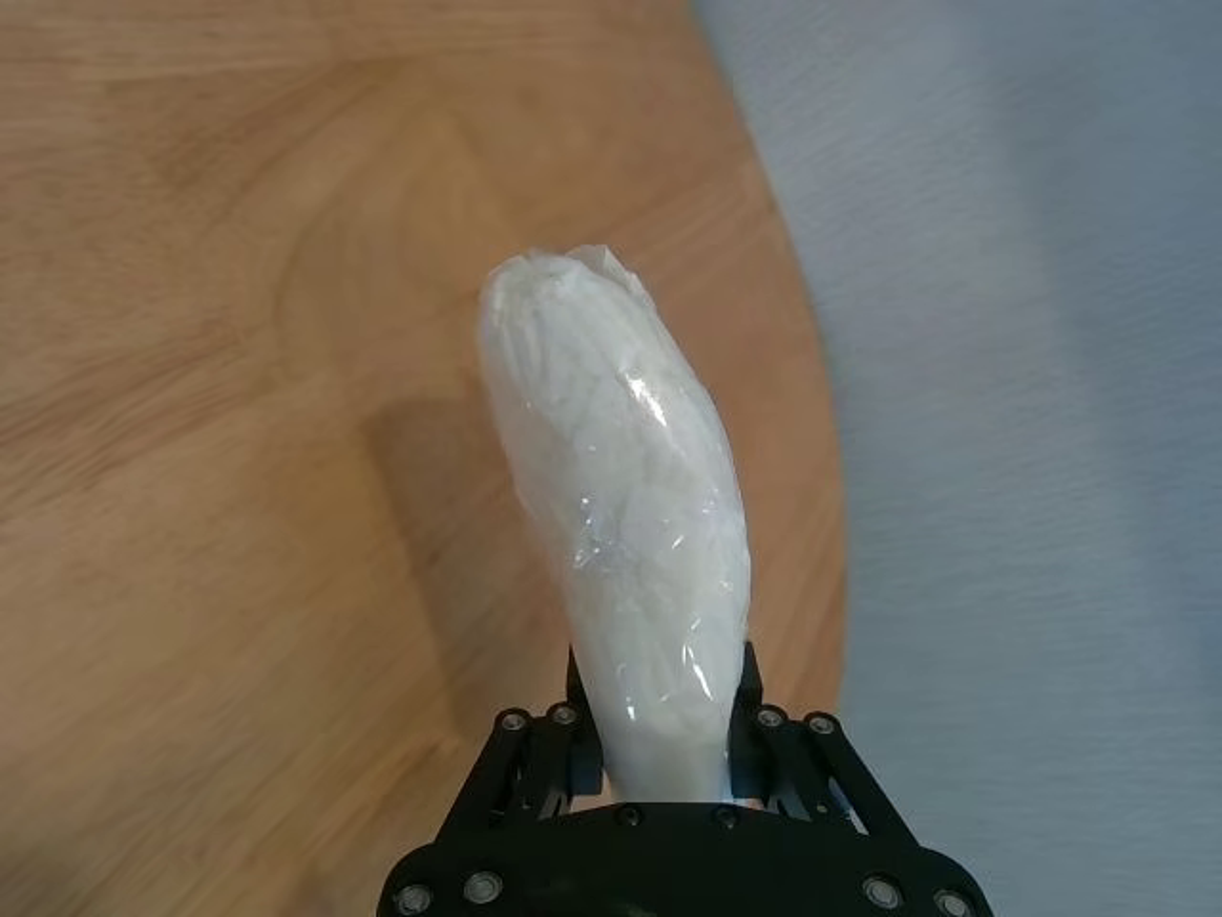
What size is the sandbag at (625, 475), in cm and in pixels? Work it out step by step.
Real span ≈ 10.3 cm
Opposite edges: (554, 254), (727, 789)
Span in the image = √((727 − 554)² + (789 − 254)²) = 562 px
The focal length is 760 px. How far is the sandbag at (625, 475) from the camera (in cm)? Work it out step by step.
Depth = focal length × real span / span in the image = 760 × 10.3 / 562 = 13.9 cm
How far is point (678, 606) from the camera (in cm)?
13.3
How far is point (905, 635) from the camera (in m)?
0.461
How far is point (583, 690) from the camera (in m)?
0.144
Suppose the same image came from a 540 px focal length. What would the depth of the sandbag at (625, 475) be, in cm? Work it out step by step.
Depth = focal length × real span / span in the image = 540 × 10.3 / 562 = 9.9 cm
